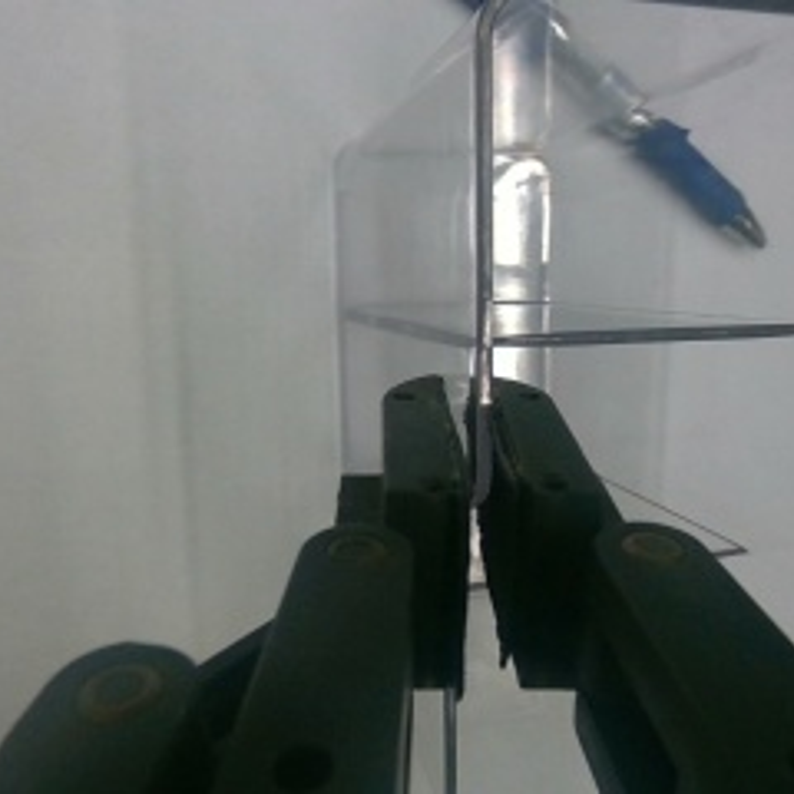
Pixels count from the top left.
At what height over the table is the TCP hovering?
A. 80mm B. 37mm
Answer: A
